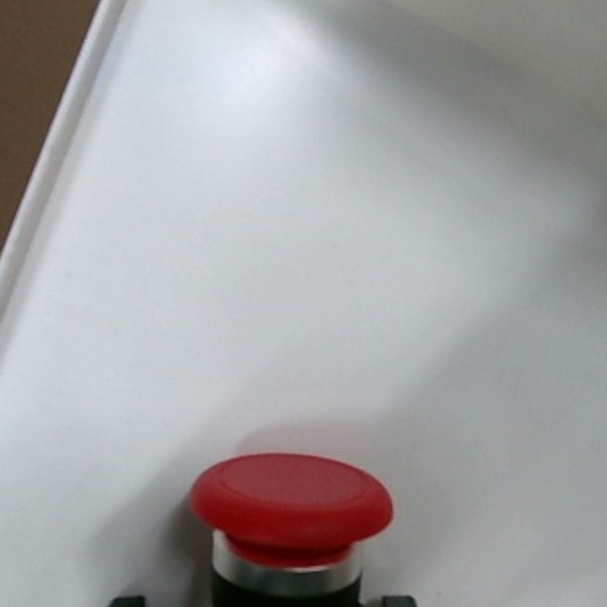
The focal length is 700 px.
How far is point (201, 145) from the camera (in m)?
0.14
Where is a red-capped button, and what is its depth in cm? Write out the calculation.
Position in the image: (289, 509)
Edges: (192, 509), (391, 509)
Size in pixels = 391 − 192 = 199 px
Real size ≈ 3.7 cm
Distance from the camera = focal length × real size ÷ size in pixels = 700 × 3.7 ÷ 199 = 13.0 cm
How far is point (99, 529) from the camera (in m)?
0.15
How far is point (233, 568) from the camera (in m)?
0.13
